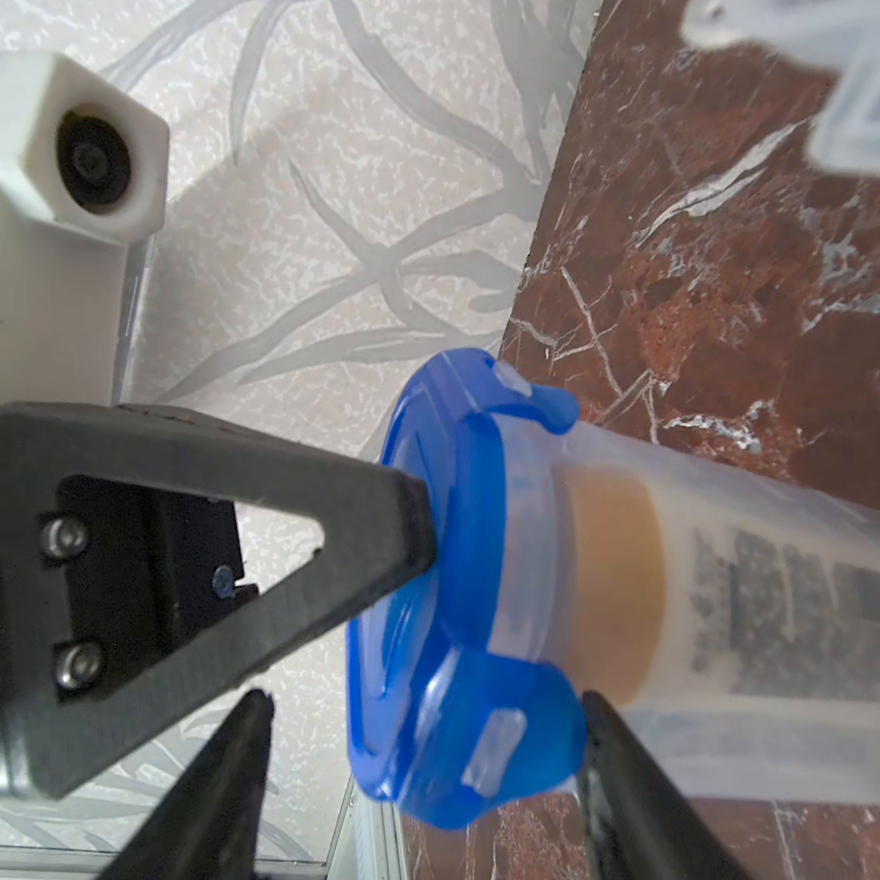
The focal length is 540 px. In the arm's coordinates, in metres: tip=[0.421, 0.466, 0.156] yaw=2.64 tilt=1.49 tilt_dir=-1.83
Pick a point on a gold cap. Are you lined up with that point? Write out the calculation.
Gold cap: pixel (618, 592)
Going straight down, the gripper lands at: (669, 750)
Error right in the image ≈ 0.026 m (measured parallel to the ground, though from here the point appears left of the landing spot)
Error up in the image ≈ 0.012 m
Image right, in the arm's axes = (cos(yaw), sin(yaw)) = (cos(2.64), sin(2.64)) = (-0.877, 0.481)
Image up, in the arm's axes = (-sin(yaw), cos(yaw)) = (-0.481, -0.877)
Move = error right × image right + error up × image up = 0.026 × (-0.877, 0.481) + 0.012 × (-0.481, -0.877) = (-0.029, 0.002) m
Target = tip + move = (0.421, 0.466) + (-0.029, 0.002) = (0.392, 0.468) m
Length of the move = √((-0.029)² + 0.002²) = 0.029 m
Lined up (within 0.02 m)? 0.029 ≥ 0.02, so no
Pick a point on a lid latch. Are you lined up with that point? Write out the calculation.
Lid latch: pixel (504, 737)
Going straight down, the gripper lands at: (669, 750)
Error right in the image ≈ 0.013 m (measured parallel to the ground, though from here the point appears left of the landing spot)
Error up in the image ≈ -0.007 m (measured parallel to the ground, though from here the point appears above the landing spot)
Image right, in the arm's axes = (cos(yaw), sin(yaw)) = (cos(2.64), sin(2.64)) = (-0.877, 0.481)
Image up, in the arm's axes = (-sin(yaw), cos(yaw)) = (-0.481, -0.877)
Move = error right × image right + error up × image up = 0.013 × (-0.877, 0.481) + (-0.007) × (-0.481, -0.877) = (-0.008, 0.012) m
Target = tip + move = (0.421, 0.466) + (-0.008, 0.012) = (0.413, 0.478) m
Length of the move = √((-0.008)² + 0.012²) = 0.014 m
Lined up (within 0.02 m)? 0.014 < 0.02, so yes
